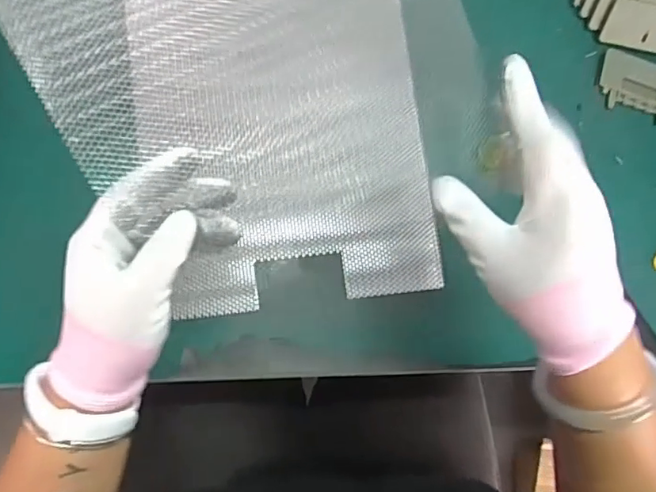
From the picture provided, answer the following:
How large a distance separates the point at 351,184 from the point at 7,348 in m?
0.335

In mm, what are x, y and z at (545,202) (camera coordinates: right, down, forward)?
(120, -24, 301)

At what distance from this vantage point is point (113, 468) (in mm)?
344

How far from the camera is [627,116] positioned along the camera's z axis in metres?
0.526

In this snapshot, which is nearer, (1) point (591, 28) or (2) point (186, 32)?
(2) point (186, 32)

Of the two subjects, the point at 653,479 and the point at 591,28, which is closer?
the point at 653,479

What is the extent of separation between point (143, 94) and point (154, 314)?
0.395 ft

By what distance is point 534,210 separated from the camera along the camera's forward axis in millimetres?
308

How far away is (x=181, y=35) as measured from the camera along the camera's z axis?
302mm

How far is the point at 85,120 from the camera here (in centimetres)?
28.4

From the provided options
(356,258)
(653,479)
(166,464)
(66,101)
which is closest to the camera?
(66,101)

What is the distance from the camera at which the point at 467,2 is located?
545 mm

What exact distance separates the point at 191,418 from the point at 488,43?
1.610 ft

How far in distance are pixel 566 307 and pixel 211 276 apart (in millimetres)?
275

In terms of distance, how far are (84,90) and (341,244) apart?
24.9 centimetres

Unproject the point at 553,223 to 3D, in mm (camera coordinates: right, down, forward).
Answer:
(123, -12, 298)

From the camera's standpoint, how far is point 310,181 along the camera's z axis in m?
0.487

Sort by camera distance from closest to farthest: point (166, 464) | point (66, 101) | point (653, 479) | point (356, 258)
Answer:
1. point (66, 101)
2. point (653, 479)
3. point (356, 258)
4. point (166, 464)

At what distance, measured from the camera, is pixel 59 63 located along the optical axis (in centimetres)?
28.5

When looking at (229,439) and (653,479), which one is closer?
(653,479)

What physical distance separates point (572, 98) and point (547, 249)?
0.961 feet

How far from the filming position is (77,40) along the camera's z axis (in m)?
0.292

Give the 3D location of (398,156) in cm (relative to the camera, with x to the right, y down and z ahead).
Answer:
(6.4, -8.2, 49.7)
